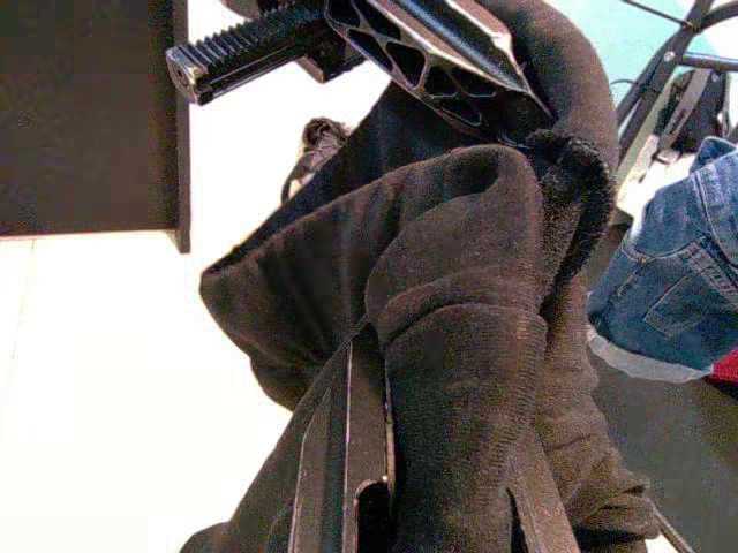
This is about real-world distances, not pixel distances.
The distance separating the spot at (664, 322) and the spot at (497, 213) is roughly fifty-two centimetres.
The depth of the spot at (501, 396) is six centimetres.
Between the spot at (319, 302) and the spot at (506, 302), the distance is eight centimetres.
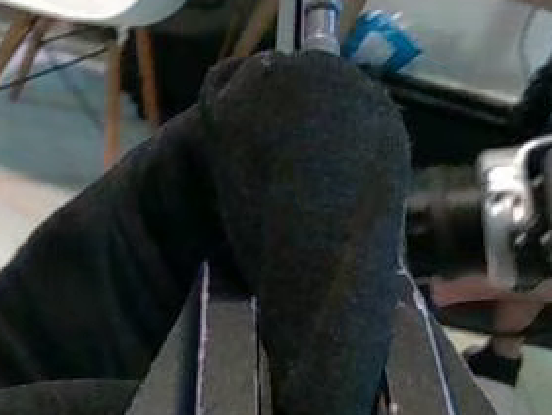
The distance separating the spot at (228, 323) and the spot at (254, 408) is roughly one centimetre.
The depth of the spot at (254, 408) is seven centimetres.
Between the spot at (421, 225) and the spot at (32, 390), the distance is twenty-nine centimetres.
